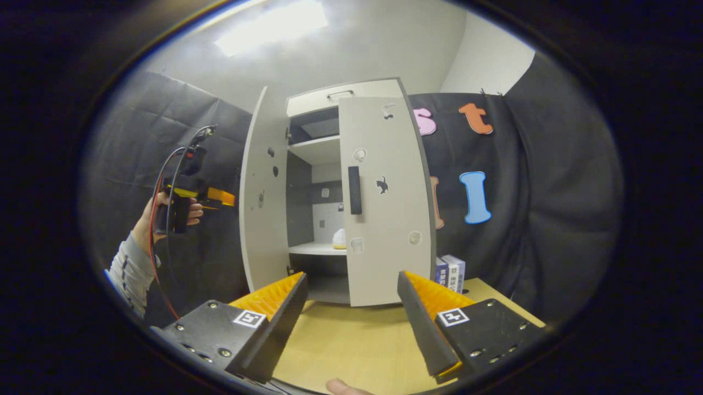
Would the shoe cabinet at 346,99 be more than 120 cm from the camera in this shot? no
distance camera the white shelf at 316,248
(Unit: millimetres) 618 mm
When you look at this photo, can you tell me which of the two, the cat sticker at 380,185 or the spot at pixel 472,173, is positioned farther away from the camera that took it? the spot at pixel 472,173
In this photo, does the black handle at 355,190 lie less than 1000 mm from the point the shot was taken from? yes
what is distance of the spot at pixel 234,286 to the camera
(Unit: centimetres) 84.2 cm
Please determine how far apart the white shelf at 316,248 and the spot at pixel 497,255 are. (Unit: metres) 0.996 m
